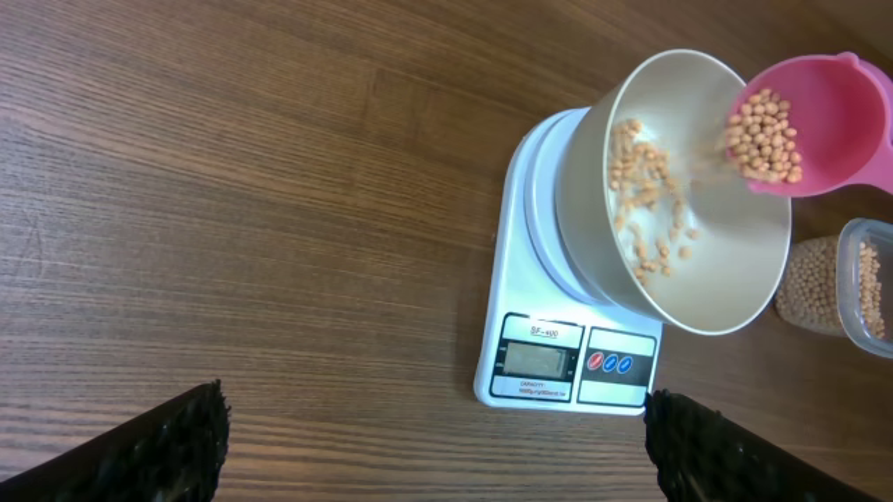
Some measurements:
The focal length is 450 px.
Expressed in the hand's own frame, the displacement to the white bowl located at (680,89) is 150 mm to the right, 39 mm up and 235 mm forward.
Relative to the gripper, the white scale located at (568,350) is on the right.
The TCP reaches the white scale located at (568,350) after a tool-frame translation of 84 mm to the right, 126 mm down and 180 mm forward.
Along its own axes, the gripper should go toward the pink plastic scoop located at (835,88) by 195 mm to the right and 47 mm up.
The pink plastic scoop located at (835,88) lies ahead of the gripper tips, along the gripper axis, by 168 mm.
